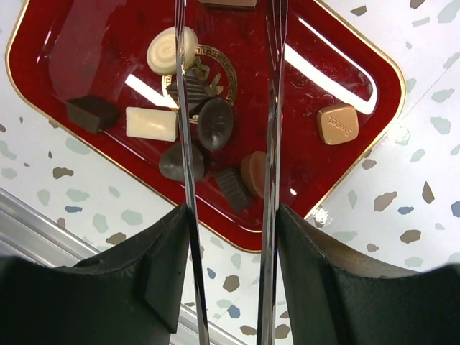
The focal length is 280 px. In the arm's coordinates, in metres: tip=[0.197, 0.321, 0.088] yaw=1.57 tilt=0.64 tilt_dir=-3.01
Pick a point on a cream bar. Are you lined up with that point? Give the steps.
Cream bar: at (147, 123)
Spot straight below the gripper: (241, 183)
Offset right in the image ≈ -0.066 m
Offset up in the image ≈ 0.042 m
Image right, in the arm's axes = (cos(yaw), sin(yaw)) = (cos(1.57), sin(1.57)) = (0.001, 1.000)
Image up, in the arm's axes = (-sin(yaw), cos(yaw)) = (-1.000, 0.001)
Move = offset right × image right + offset up × image up = -0.066 × (0.001, 1.000) + 0.042 × (-1.000, 0.001) = (-0.042, -0.066) m
New position = tip + move = (0.197, 0.321) + (-0.042, -0.066) = (0.155, 0.255) m
Length of the move = √((-0.042)² + (-0.066)²) = 0.078 m
Lined up (within 0.02 m)? 0.078 ≥ 0.02, so no
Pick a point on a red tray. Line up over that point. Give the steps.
Red tray: at (74, 48)
Spot straight below the gripper: (241, 183)
Offset right in the image ≈ -0.124 m
Offset up in the image ≈ 0.096 m
Image right, in the arm's axes = (cos(yaw), sin(yaw)) = (cos(1.57), sin(1.57)) = (0.001, 1.000)
Image up, in the arm's axes = (-sin(yaw), cos(yaw)) = (-1.000, 0.001)
Move = offset right × image right + offset up × image up = -0.124 × (0.001, 1.000) + 0.096 × (-1.000, 0.001) = (-0.096, -0.124) m
New position = tip + move = (0.197, 0.321) + (-0.096, -0.124) = (0.101, 0.197) m
Length of the move = √((-0.096)² + (-0.124)²) = 0.157 m
Already lined up (within 0.02 m)? 0.157 ≥ 0.02, so no
